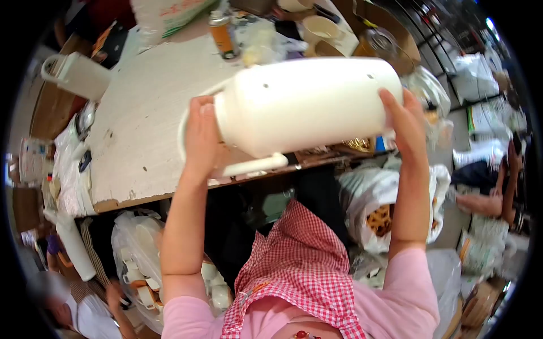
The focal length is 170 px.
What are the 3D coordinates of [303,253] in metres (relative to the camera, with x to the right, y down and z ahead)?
(0.092, 0.223, 0.463)

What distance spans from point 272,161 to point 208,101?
141 millimetres

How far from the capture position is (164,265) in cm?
25.1

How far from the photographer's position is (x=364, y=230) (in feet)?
1.857

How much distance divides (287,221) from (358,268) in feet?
1.181

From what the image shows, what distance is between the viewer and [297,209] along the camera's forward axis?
0.572 m

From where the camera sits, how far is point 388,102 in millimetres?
215

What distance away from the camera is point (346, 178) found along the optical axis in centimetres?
90.3

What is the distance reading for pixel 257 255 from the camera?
1.582ft

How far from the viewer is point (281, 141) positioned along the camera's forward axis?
0.246m

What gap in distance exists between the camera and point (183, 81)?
17.93 inches

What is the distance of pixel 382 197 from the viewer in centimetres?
52.7

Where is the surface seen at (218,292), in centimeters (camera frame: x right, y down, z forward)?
(-19.5, 42.1, 50.7)

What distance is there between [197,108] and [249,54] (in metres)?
0.267

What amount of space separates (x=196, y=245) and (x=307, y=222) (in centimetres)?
35.2

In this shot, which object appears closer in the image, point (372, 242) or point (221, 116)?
point (221, 116)

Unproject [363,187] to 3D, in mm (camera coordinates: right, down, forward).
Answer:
(429, 52, 737)

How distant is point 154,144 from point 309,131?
46.1 centimetres

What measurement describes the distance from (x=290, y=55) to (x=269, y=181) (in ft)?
2.596
